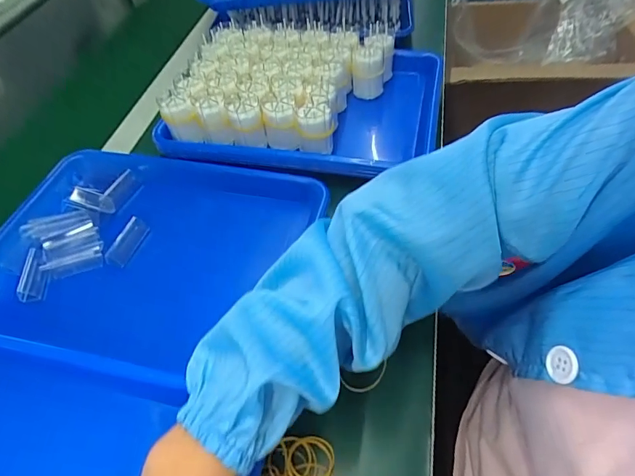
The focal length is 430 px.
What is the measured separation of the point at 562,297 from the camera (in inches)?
9.81

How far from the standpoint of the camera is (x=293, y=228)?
18.67 inches

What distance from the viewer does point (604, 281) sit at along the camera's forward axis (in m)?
0.219

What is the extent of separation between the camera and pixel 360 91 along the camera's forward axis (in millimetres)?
577

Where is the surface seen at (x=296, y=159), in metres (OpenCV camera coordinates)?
(-0.024, -0.087, 0.475)

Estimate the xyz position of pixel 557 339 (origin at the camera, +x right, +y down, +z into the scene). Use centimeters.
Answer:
(13.5, 5.7, 24.1)

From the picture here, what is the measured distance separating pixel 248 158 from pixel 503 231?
12.58 inches

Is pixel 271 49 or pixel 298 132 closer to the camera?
pixel 298 132

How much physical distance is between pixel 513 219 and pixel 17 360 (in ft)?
1.322

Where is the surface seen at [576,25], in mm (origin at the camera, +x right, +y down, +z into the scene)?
(646, -530, 1069)

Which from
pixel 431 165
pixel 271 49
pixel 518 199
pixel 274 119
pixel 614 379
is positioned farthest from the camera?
pixel 271 49

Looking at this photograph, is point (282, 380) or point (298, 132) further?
point (298, 132)

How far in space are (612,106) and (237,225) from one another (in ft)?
1.164

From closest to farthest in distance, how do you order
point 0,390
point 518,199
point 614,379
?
point 614,379, point 518,199, point 0,390

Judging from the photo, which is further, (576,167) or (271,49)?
(271,49)

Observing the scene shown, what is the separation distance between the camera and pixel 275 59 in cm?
53.0

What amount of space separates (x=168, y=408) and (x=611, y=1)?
1.272m

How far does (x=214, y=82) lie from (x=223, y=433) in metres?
0.404

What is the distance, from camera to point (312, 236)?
28.9cm

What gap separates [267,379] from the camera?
0.756 feet

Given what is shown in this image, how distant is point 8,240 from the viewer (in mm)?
441

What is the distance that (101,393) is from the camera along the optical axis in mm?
353

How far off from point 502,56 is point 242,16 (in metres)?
0.680
